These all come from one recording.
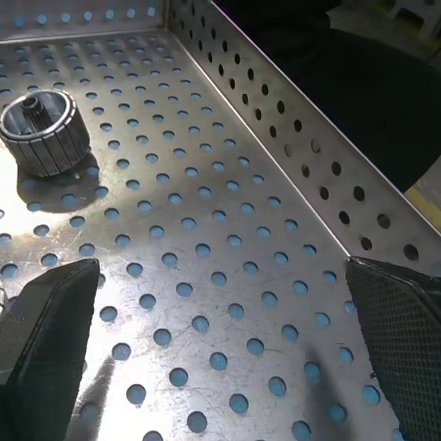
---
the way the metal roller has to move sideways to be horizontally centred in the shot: right.
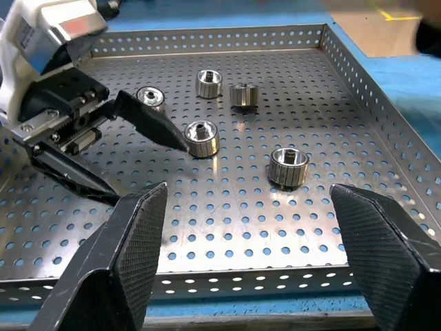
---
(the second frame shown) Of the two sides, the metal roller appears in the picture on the right.
